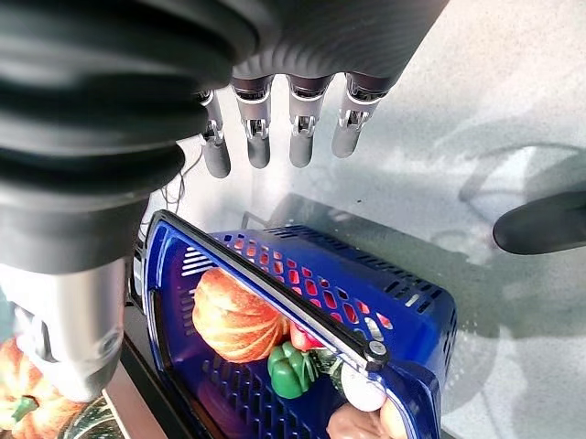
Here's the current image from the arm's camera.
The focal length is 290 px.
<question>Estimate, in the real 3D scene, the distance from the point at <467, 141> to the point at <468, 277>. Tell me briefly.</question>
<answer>Around 23.6cm.</answer>
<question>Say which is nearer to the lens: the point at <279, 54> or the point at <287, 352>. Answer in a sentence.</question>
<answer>The point at <279, 54> is the nearer one.</answer>
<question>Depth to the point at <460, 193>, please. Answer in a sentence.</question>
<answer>It's 50.6cm away.</answer>
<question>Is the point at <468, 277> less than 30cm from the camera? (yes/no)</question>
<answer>no</answer>
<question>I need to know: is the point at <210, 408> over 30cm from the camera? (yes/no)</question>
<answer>yes</answer>
